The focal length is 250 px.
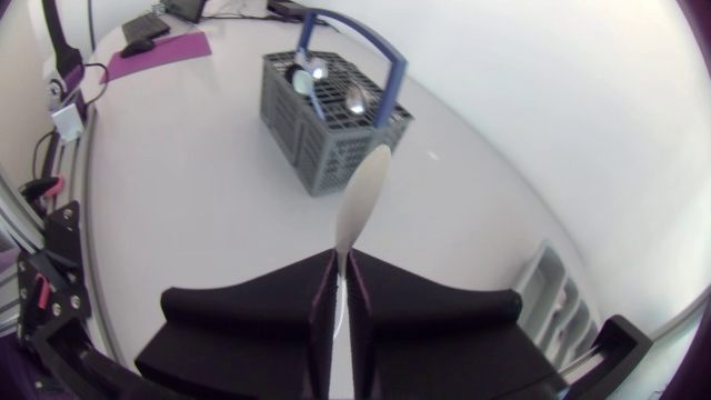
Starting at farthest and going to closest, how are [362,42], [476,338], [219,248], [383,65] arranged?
1. [362,42]
2. [383,65]
3. [219,248]
4. [476,338]

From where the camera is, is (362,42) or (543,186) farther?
(362,42)

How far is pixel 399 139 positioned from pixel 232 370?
34.8 cm

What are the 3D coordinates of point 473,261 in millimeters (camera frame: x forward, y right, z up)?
(357, 206, -120)

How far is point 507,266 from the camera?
1.209ft

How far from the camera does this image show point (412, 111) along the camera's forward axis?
610 mm

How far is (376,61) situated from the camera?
778 mm

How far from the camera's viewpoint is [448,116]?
26.13 inches

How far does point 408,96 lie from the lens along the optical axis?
663mm

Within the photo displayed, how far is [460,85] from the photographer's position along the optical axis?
0.657 metres

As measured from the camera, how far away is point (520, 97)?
0.529m

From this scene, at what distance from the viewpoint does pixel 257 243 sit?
28.8 cm

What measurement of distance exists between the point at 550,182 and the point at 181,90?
947 mm

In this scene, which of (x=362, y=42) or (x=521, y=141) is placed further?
(x=362, y=42)

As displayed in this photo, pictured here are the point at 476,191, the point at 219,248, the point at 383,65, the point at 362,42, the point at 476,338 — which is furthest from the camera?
the point at 362,42

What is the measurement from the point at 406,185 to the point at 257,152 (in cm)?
25.2

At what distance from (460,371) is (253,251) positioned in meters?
0.283

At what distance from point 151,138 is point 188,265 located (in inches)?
9.76

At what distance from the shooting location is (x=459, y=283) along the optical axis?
0.324 m

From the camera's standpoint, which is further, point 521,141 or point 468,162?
point 521,141

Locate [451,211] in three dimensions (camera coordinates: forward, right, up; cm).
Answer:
(41.4, 18.6, -4.3)

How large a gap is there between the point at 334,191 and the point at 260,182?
108 mm

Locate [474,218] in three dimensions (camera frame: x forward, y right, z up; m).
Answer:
(0.421, 0.239, -0.057)
